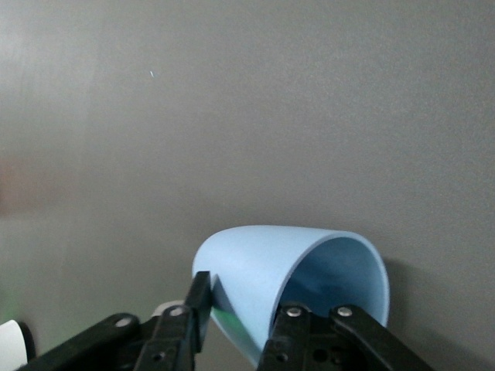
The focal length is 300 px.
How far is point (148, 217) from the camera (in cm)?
32.1
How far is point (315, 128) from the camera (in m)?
0.21
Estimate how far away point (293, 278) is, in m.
0.19
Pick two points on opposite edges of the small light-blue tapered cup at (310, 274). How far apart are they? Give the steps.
True span ≈ 8.6 cm
Edges: (213, 305), (378, 254)
Span in the image = √((378 − 213)² + (305 − 254)²) = 173 px
